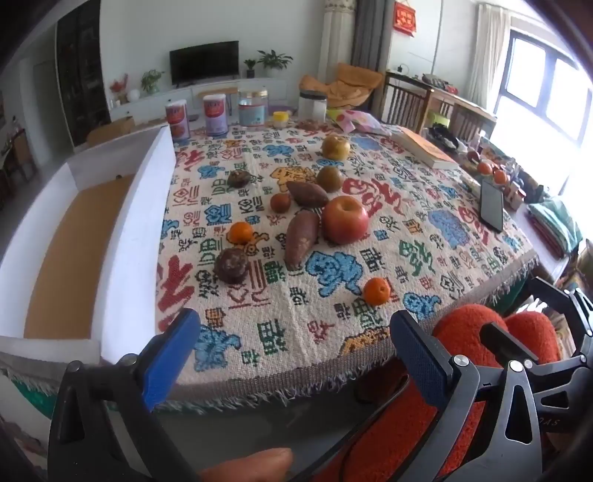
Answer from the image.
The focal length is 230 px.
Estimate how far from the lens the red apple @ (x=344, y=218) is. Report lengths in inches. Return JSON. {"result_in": 11.5}
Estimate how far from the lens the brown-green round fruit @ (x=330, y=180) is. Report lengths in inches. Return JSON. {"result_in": 15.2}
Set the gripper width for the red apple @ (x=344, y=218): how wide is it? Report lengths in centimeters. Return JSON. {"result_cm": 6.5}
